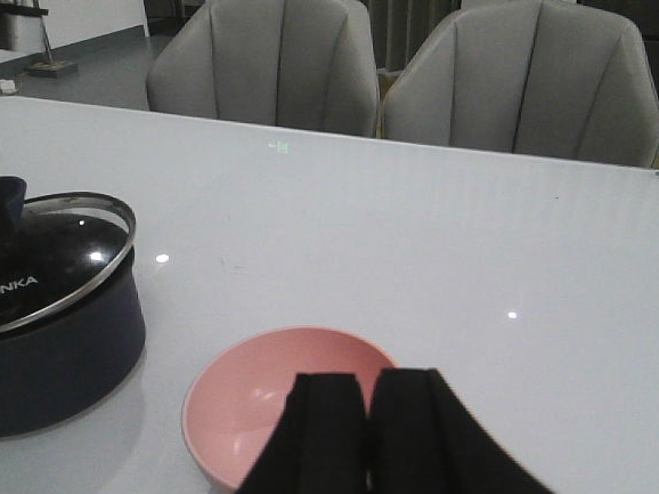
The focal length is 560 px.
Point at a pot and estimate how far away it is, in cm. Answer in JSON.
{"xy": [67, 316], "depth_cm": 35.4}
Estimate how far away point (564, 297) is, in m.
0.518
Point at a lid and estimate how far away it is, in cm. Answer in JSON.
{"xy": [40, 268], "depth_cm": 36.8}
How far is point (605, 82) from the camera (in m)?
0.926
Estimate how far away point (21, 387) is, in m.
0.357
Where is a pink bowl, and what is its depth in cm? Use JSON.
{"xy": [235, 399], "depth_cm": 37.2}
